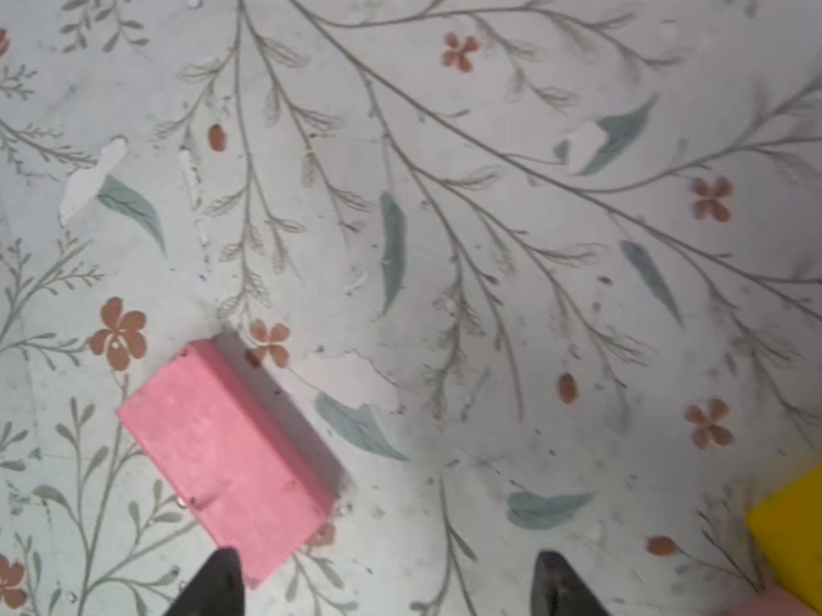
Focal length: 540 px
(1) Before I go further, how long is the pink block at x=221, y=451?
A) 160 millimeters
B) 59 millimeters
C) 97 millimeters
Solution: B
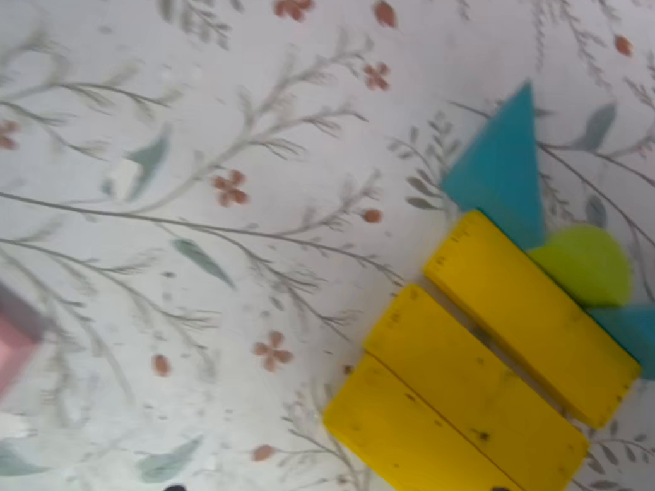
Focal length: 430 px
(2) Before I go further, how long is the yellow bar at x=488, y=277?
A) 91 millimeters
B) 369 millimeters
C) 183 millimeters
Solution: A
